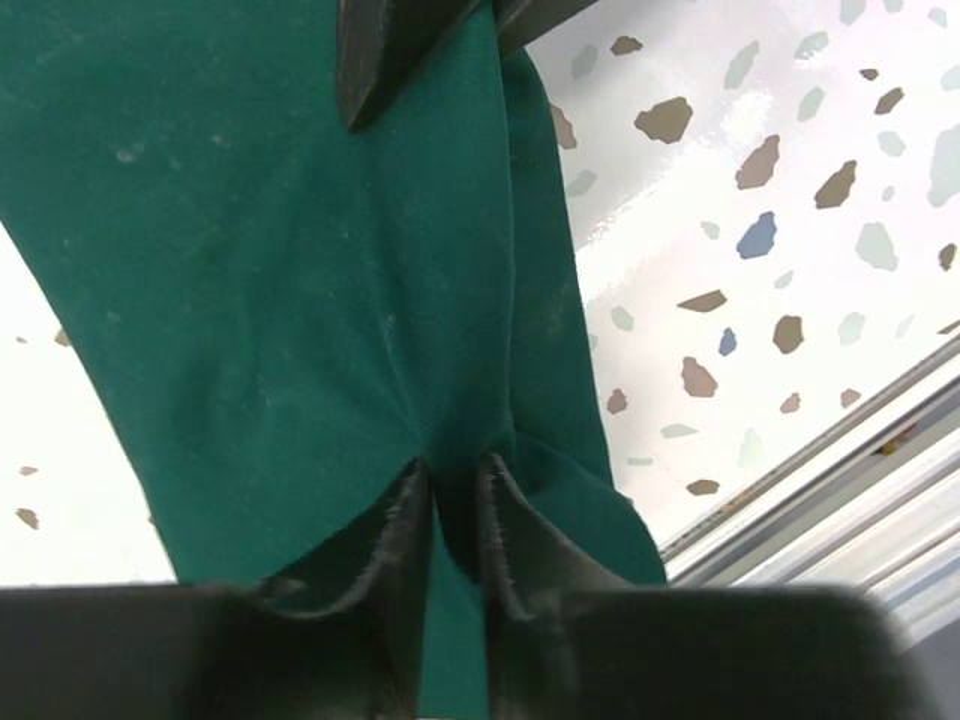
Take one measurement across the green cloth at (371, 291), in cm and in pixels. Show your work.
Physical size ≈ 18.2 cm
Endpoints: (45, 291), (578, 291)
Apparent size = 578 - 45 = 533 px
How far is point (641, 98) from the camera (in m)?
0.205
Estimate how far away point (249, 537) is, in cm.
21.4
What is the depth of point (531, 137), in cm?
19.6
